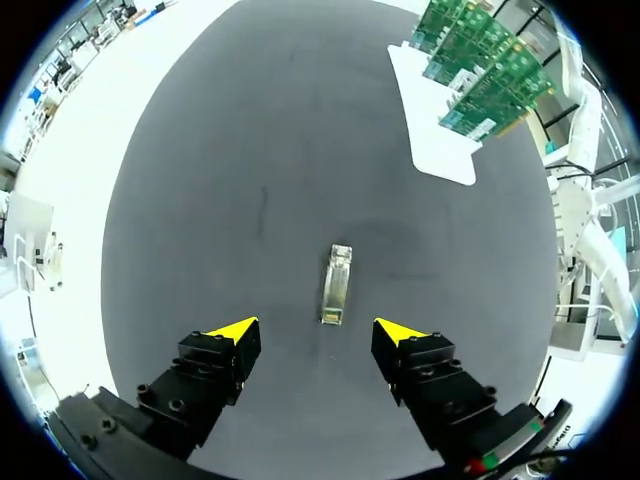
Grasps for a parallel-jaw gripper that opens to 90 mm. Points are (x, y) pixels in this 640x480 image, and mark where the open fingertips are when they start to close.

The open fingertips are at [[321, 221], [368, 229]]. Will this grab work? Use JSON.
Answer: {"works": false, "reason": "misses"}

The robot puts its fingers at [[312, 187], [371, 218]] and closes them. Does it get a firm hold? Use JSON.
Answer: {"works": false, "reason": "misses"}

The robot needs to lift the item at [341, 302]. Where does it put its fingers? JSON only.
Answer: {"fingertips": [[300, 275], [367, 294]]}

